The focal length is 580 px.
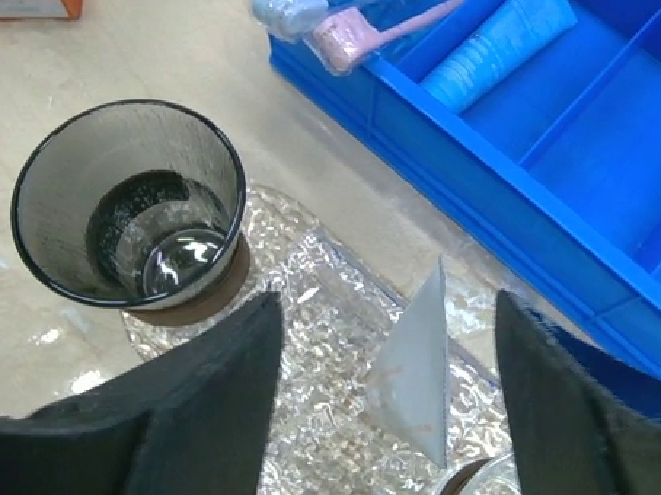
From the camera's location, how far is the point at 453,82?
322 mm

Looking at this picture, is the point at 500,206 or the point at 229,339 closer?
the point at 229,339

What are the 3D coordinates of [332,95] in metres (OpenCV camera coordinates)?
(0.002, -0.089, 0.335)

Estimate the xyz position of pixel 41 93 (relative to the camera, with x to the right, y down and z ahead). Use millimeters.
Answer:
(-174, -93, 362)

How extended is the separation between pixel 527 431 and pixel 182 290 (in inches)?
5.20

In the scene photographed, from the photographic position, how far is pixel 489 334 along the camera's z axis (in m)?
0.309

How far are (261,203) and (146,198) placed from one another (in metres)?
0.075

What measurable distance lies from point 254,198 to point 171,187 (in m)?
0.070

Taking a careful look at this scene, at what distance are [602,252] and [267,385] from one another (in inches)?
6.61

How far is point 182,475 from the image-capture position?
0.084 metres

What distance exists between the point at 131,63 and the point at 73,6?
0.052 metres

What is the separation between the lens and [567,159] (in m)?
0.337

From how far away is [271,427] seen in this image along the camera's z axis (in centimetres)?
29.5

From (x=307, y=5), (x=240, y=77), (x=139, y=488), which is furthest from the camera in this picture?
(x=240, y=77)

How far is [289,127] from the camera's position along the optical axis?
0.352m

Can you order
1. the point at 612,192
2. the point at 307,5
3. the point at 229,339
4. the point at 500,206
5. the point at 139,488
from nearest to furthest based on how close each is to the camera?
the point at 139,488
the point at 229,339
the point at 307,5
the point at 500,206
the point at 612,192

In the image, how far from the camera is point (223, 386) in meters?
0.102

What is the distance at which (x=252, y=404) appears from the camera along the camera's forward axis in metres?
0.122

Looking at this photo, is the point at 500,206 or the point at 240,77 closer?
the point at 500,206

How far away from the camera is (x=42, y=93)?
1.187ft

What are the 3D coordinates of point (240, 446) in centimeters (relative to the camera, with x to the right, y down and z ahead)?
(-1.7, 3.8, 11.4)

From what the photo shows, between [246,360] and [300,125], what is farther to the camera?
[300,125]

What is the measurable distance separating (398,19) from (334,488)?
279 millimetres
